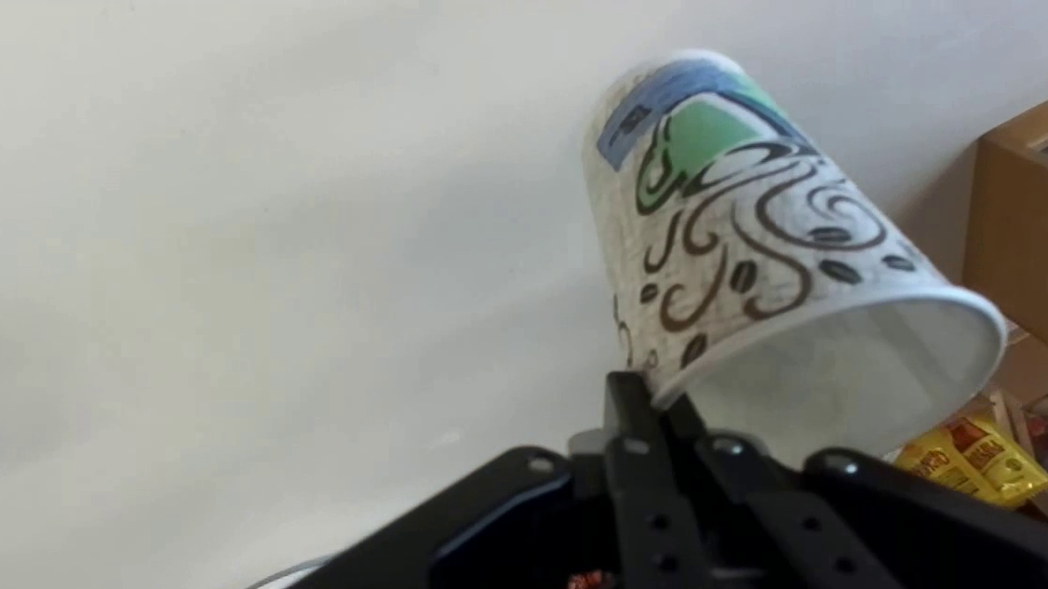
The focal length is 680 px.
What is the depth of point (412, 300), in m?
0.300
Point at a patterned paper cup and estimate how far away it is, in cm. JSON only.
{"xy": [791, 317], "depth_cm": 12.7}
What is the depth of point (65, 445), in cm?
29.5
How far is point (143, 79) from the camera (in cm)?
21.8
